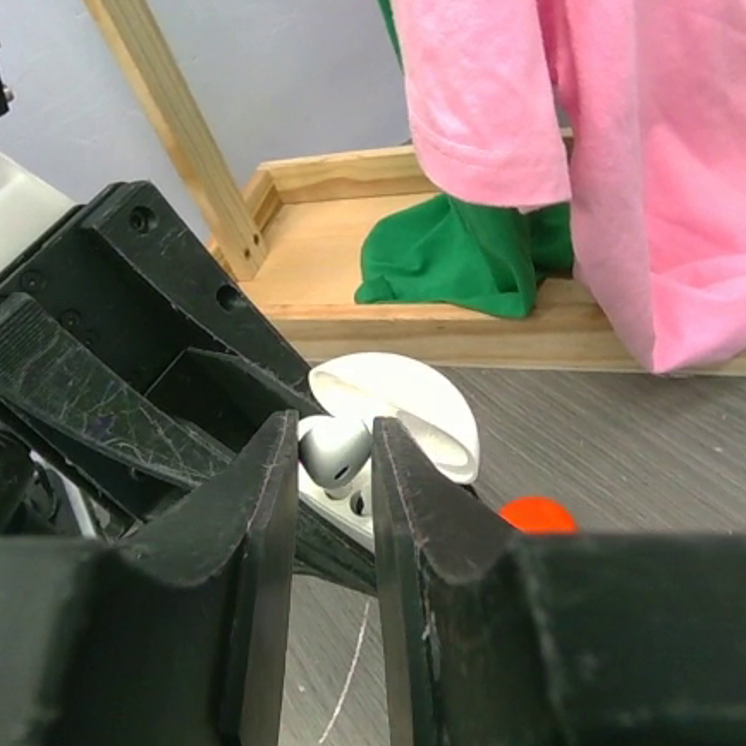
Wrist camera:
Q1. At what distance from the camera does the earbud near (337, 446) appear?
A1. roughly 0.151 m

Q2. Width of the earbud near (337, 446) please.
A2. roughly 0.014 m

